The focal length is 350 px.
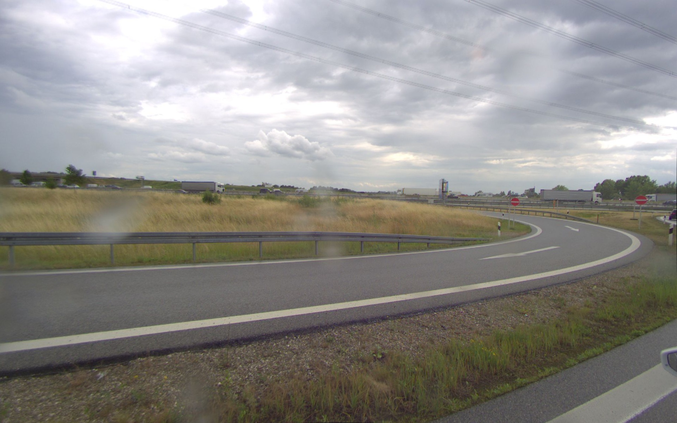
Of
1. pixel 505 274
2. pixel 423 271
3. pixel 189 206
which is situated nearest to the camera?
pixel 505 274

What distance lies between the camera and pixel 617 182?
29652 millimetres

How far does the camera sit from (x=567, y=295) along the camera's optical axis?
6218 mm

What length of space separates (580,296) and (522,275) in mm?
1529

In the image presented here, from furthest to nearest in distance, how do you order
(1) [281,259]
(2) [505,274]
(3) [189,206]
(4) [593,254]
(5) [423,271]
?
(3) [189,206] > (4) [593,254] > (1) [281,259] > (5) [423,271] > (2) [505,274]

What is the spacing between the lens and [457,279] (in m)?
7.16

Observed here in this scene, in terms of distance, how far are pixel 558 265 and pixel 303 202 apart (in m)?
48.2

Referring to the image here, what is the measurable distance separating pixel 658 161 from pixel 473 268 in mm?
29842

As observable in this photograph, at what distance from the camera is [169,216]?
20.0 m

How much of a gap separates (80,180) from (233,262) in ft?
287

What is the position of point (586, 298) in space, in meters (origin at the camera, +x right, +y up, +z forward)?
(4.27, -1.41, 6.03)

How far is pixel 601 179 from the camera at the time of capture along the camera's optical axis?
98.5 feet

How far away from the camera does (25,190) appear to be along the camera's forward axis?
120ft

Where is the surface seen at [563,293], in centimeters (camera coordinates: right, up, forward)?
(418, -143, 652)

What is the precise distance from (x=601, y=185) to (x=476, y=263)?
2825 centimetres

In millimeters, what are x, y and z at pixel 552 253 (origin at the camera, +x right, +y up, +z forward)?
(7270, -1308, 11975)

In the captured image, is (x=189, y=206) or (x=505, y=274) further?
(x=189, y=206)

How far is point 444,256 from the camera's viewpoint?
35.8ft

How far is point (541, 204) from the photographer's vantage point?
104 ft

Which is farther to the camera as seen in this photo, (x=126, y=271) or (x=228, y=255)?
(x=228, y=255)

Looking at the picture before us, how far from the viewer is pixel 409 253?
11831 mm

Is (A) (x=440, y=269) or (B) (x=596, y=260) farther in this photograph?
(B) (x=596, y=260)

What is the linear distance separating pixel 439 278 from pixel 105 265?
8027 mm
